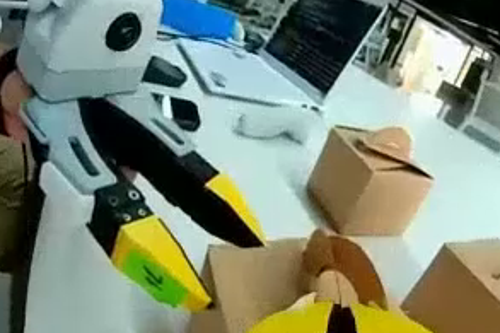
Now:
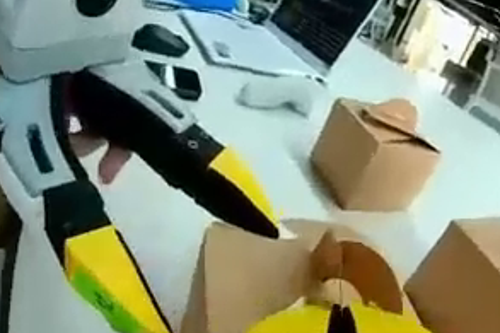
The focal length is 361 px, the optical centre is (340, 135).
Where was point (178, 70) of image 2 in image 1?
[175, 101]
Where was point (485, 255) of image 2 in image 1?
[476, 275]
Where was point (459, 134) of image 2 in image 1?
[452, 157]
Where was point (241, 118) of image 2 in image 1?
[239, 148]
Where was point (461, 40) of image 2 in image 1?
[456, 60]
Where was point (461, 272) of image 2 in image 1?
[453, 292]
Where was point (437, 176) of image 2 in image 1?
[430, 201]
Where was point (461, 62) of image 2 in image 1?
[456, 82]
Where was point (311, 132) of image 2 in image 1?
[307, 161]
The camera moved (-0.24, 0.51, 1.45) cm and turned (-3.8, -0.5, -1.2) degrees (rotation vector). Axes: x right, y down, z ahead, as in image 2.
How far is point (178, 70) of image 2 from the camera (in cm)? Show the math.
Match in image 1: (175, 101)
Lens distortion: too large to triangulate
Depth ≈ 45.3 cm
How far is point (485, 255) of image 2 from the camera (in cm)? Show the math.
Match in image 1: (476, 275)
Lens distortion: too large to triangulate
Depth ≈ 22.5 cm
